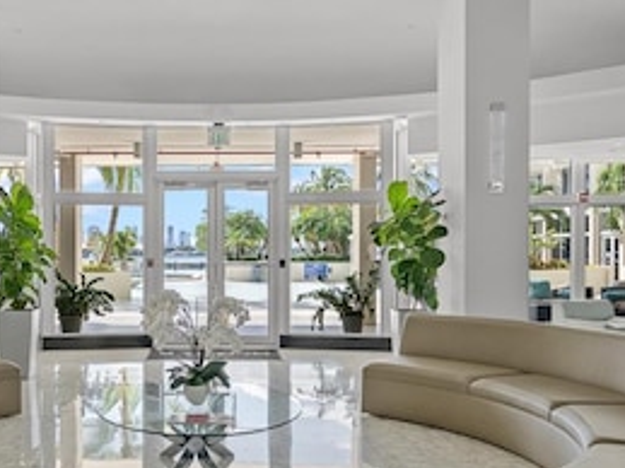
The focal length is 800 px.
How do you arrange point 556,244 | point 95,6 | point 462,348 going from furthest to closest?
point 556,244 > point 95,6 > point 462,348

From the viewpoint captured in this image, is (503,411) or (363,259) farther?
(363,259)

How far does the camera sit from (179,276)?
462 inches

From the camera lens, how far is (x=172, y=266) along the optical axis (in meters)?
11.7

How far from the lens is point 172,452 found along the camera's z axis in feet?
14.8

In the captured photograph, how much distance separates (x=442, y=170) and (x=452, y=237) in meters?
0.64

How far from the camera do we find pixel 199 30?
334 inches

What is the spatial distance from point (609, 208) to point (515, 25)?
6997mm

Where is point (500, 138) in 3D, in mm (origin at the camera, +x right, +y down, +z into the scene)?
(1536, -786, 6954)

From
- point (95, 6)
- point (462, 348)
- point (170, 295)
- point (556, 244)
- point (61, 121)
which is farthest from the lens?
point (556, 244)

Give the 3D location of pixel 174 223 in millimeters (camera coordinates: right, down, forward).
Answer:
(-2067, -157, 11754)

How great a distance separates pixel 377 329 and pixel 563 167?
3976mm

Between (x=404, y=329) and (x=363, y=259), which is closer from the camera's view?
(x=404, y=329)

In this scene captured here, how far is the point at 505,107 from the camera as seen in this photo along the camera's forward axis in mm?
6972

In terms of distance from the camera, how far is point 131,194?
11767 millimetres

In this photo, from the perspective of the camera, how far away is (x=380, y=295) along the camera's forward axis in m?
11.9

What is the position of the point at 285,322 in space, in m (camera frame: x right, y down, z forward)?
(-0.42, 1.31, 11.84)

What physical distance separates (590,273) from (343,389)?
6.90m

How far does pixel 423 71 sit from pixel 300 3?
3.11 metres

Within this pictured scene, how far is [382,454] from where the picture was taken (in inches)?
204

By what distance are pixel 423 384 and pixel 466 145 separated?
2.13 m

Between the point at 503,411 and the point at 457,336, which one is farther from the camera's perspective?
the point at 457,336

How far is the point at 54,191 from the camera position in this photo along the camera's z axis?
457 inches
